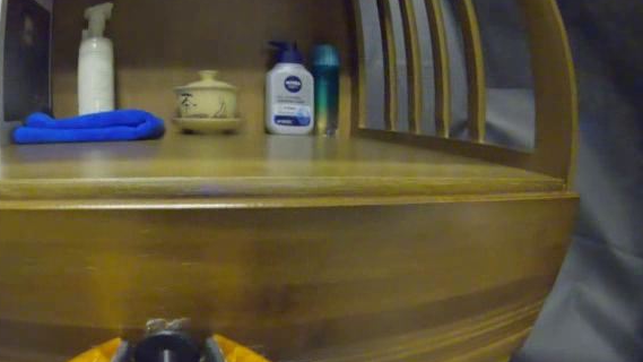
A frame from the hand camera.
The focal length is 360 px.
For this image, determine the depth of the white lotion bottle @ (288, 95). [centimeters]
45.4 centimeters.

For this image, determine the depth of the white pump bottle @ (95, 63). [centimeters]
34.5 centimeters.

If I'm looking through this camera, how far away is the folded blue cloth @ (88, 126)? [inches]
10.7 inches.

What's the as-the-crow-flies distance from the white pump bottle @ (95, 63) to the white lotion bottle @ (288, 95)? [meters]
0.242 meters.

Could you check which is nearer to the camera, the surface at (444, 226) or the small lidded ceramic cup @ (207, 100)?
The surface at (444, 226).

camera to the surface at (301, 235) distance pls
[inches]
5.5 inches.

